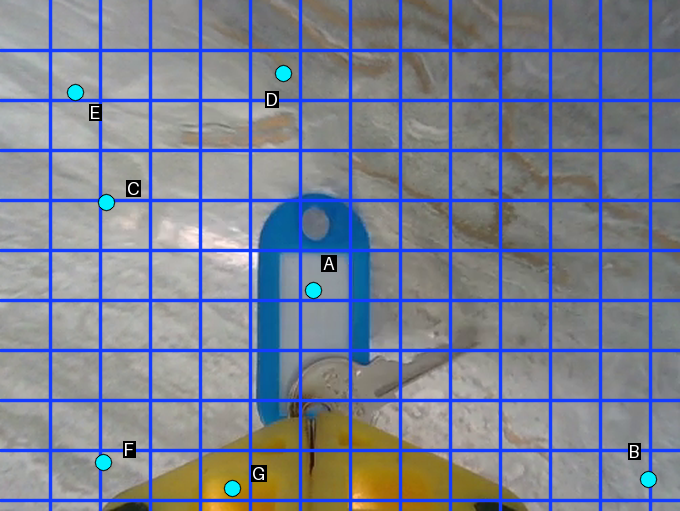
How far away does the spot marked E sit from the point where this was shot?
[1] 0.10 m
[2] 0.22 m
[1]
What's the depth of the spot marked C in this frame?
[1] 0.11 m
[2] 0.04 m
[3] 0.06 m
[1]
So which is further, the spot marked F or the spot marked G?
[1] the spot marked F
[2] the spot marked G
[1]
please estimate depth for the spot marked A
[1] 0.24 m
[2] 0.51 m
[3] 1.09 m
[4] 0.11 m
[4]
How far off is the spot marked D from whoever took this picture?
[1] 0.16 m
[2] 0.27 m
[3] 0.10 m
[3]
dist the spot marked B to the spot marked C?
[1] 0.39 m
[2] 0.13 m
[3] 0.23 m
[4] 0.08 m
[2]
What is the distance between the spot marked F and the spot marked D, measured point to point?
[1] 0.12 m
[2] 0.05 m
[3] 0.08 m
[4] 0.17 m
[1]
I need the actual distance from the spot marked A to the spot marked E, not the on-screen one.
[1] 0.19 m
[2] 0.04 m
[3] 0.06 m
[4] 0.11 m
[3]
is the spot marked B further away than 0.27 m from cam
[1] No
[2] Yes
[1]
